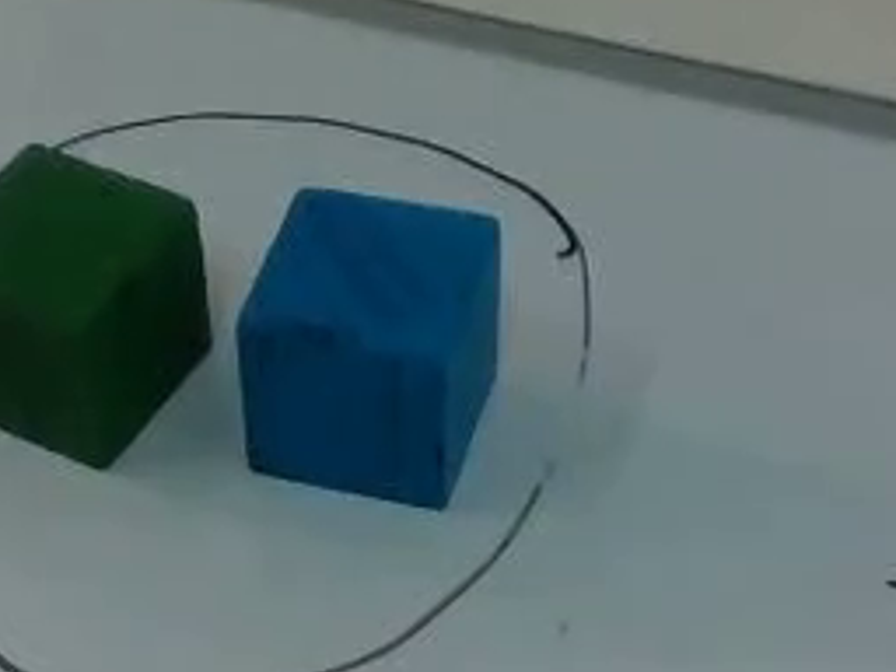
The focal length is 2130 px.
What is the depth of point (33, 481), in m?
0.516
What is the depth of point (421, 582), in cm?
49.0
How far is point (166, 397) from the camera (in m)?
0.525
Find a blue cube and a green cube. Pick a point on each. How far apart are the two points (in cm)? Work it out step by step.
Blue cube: pixel (369, 344), depth ≈ 46.8 cm
Green cube: pixel (64, 299), depth ≈ 48.4 cm
Offset in the image plane ≈ 7.0 cm
Depth offset = 48.4 - 46.8 = 1.6 cm
Total distance = sqrt(offset in the image plane^2 + depth offset^2) = sqrt(7.0^2 + 1.6^2) = 7.2 cm
